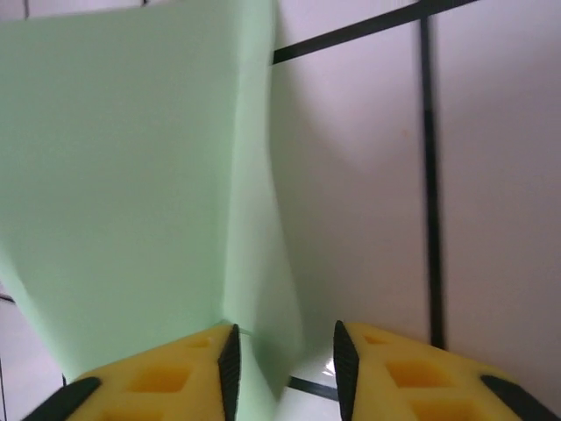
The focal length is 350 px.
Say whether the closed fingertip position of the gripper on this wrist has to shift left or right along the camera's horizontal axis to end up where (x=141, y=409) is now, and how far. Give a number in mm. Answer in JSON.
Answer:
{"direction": "left", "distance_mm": 26}

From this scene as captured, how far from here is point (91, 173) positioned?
0.136 metres

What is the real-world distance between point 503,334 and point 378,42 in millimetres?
75

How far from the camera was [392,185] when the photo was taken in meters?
0.087

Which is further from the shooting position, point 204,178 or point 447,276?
point 204,178

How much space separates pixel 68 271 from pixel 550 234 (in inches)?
6.23

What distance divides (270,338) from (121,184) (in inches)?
3.18

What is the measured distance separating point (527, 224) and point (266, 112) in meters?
0.074

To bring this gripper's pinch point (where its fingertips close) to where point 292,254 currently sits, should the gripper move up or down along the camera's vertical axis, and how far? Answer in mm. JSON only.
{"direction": "up", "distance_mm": 22}

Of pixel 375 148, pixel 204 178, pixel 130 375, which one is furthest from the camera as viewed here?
pixel 204 178

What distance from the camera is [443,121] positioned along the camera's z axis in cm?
8.0

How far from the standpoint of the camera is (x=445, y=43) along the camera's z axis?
0.078m

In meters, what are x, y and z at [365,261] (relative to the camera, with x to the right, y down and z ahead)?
(0.023, 0.013, 0.093)

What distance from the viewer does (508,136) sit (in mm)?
73

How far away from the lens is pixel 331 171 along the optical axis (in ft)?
0.316

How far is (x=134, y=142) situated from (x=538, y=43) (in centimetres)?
12.3

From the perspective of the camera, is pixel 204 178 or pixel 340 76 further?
pixel 204 178

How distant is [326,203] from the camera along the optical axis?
0.098 metres

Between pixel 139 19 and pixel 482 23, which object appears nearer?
pixel 482 23

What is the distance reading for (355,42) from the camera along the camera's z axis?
0.293ft

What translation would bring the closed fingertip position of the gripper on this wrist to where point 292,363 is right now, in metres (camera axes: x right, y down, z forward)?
(0.002, 0.013, 0.016)

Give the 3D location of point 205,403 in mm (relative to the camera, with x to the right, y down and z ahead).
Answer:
(-14, 36, 66)

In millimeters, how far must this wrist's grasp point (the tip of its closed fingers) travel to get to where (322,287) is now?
18

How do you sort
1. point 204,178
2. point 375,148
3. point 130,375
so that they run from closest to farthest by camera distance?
point 130,375 → point 375,148 → point 204,178

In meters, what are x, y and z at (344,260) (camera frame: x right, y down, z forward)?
(0.018, 0.013, 0.096)

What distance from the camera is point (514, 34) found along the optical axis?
0.071m

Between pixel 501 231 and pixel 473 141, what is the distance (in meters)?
0.021
